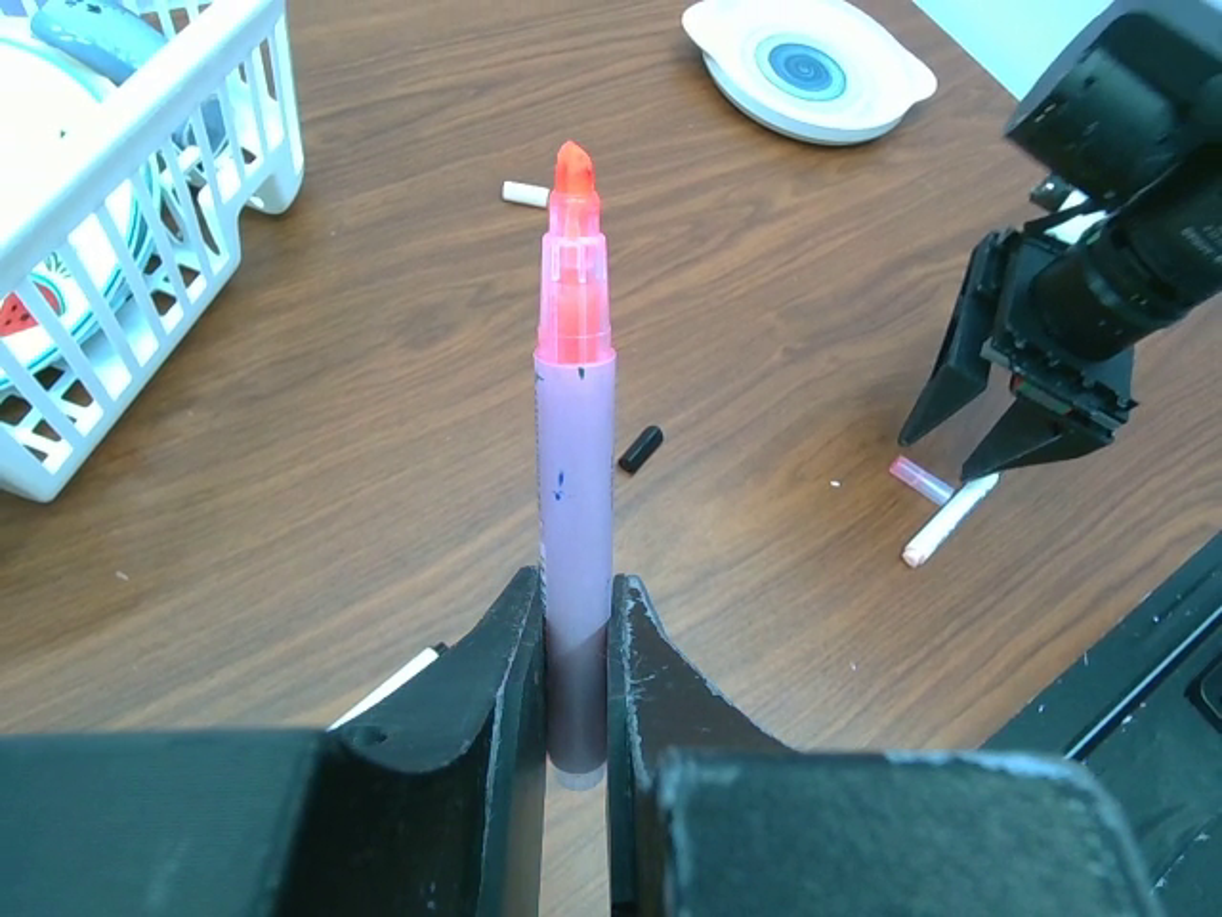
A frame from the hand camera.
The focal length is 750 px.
A gripper closing on the lilac pen @ (x=575, y=354) needs an opening of about 0.010 m.
Seen from the camera, the lilac pen @ (x=575, y=354) lies at a depth of 0.095 m.
